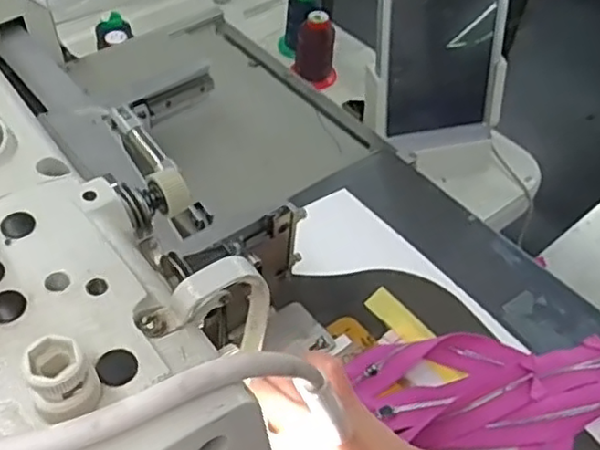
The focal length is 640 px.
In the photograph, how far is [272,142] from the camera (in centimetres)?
69.2

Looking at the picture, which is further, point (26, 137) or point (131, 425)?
point (26, 137)

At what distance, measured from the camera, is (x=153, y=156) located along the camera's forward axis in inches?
19.41

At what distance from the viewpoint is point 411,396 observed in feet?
1.549

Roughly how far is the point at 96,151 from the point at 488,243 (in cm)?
35.1

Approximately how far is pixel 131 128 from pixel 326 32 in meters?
0.485

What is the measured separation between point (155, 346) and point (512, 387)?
354mm

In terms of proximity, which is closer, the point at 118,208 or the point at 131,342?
the point at 131,342

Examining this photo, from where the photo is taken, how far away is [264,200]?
674mm

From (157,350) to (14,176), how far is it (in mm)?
103

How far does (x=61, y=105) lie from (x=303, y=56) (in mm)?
425

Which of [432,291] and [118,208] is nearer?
[118,208]

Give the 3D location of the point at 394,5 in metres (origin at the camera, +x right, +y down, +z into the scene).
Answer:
(0.099, -0.235, 0.712)

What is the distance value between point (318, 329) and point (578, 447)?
0.203 metres

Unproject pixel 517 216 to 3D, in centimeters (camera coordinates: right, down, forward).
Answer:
(27.0, -0.9, 83.2)

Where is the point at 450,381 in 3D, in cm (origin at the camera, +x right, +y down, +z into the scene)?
(11.4, 11.9, 49.4)

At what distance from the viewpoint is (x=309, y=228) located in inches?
24.57

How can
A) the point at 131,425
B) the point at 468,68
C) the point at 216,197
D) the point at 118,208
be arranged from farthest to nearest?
the point at 468,68
the point at 216,197
the point at 118,208
the point at 131,425

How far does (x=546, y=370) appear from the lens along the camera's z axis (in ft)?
1.641

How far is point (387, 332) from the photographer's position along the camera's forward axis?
1.681 feet

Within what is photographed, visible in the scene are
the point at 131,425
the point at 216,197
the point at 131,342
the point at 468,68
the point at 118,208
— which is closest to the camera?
the point at 131,425

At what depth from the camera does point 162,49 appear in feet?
2.561

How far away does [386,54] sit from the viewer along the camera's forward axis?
2.423 ft
